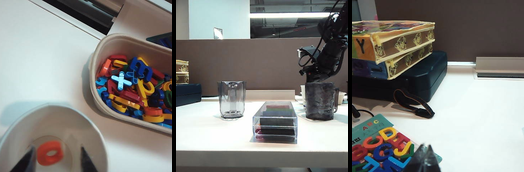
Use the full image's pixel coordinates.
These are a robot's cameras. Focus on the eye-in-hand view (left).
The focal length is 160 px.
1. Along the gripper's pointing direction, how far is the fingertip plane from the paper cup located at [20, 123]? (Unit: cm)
about 2.0cm
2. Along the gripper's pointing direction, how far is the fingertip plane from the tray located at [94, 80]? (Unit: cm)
about 9.3cm
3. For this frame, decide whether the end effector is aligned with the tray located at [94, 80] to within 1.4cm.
nope
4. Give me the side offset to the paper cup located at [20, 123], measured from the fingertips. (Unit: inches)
1.1in to the left
